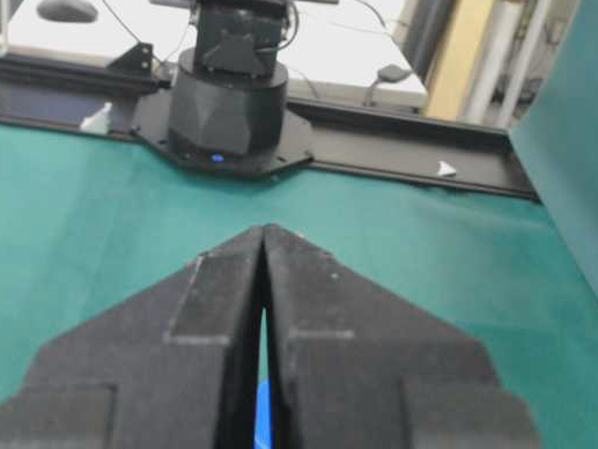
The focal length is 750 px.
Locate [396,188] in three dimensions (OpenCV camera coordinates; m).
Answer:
(0.108, -0.041, 0.846)

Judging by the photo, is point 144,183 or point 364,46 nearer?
point 144,183

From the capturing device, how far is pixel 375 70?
1212 mm

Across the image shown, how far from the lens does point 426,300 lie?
0.665 metres

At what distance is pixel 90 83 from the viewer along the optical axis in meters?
0.967

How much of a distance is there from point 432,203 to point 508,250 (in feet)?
0.340

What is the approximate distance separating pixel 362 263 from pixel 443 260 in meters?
0.083

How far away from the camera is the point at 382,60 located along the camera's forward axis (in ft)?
4.130

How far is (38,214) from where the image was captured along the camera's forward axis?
2.266 ft

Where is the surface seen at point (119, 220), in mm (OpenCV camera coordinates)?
(-168, -4, 700)

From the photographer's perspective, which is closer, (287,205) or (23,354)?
(23,354)

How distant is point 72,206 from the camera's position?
27.99 inches

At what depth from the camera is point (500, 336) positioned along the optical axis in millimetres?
635

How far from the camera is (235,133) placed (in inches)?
30.74

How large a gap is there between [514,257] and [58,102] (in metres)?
0.565

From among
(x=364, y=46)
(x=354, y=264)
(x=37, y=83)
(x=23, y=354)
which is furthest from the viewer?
(x=364, y=46)

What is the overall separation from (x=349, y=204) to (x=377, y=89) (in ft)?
1.305

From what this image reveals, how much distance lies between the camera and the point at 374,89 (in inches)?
45.06

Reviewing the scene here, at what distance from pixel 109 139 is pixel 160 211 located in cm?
16.5

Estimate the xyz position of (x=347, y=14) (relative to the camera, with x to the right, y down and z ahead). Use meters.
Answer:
(0.095, -0.413, 1.480)

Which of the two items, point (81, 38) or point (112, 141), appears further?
point (81, 38)

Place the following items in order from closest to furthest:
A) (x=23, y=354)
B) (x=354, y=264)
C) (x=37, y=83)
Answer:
(x=23, y=354) → (x=354, y=264) → (x=37, y=83)

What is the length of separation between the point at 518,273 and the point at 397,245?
11.7cm
